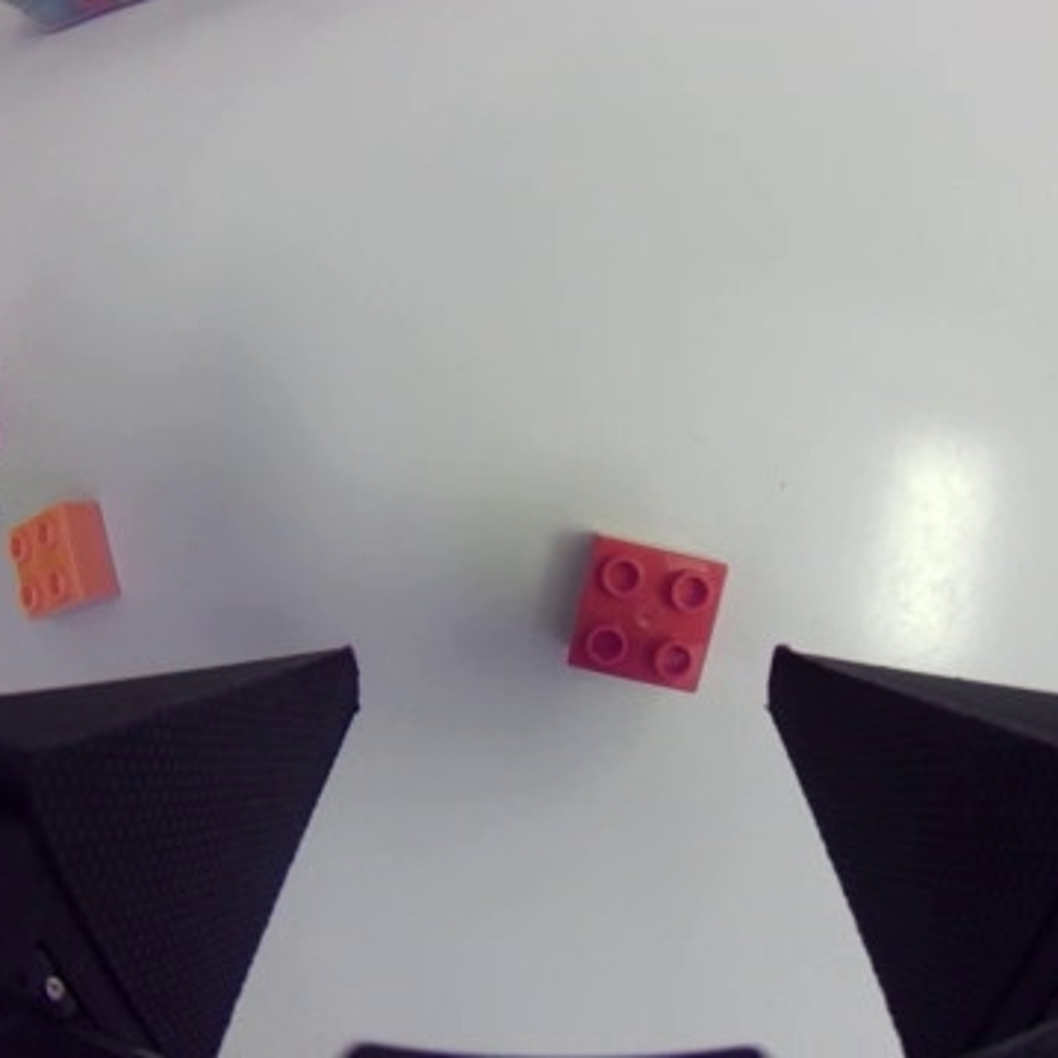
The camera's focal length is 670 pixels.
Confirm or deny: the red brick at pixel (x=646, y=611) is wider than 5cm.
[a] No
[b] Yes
[a] No
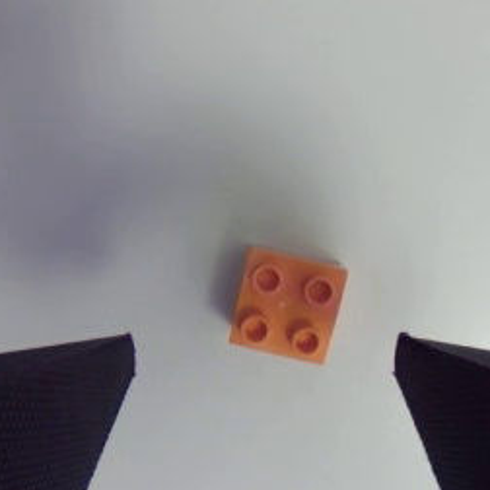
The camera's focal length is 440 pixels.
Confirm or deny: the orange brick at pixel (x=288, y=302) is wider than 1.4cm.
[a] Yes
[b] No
[a] Yes
